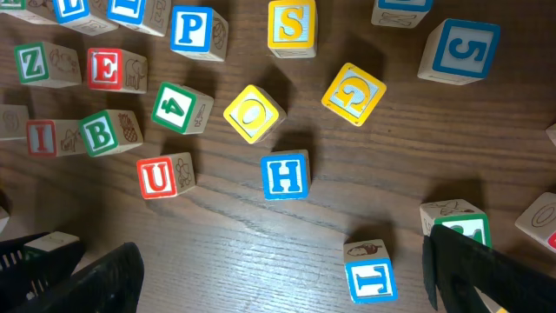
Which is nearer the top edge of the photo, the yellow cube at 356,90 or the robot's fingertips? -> The yellow cube at 356,90 is closer to the top edge than the robot's fingertips.
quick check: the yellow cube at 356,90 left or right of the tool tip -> I'd say right.
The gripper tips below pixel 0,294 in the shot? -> No.
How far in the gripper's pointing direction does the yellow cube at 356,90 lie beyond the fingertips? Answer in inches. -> 4.1 in ahead.
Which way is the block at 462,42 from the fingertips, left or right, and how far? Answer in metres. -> 0.107 m to the right, approximately.
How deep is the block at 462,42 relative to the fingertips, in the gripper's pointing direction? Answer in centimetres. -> That'd be 10.2 cm.
